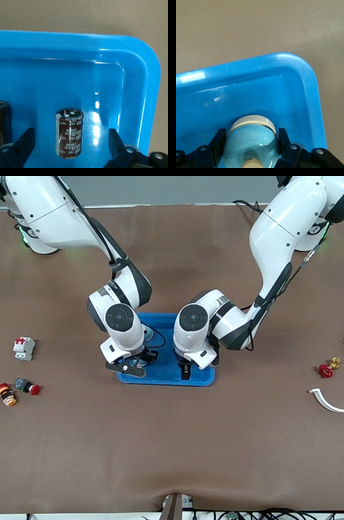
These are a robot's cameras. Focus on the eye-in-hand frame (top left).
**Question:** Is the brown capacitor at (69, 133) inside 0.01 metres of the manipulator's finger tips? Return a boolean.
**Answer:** false

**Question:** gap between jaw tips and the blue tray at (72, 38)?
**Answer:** 4.5 inches

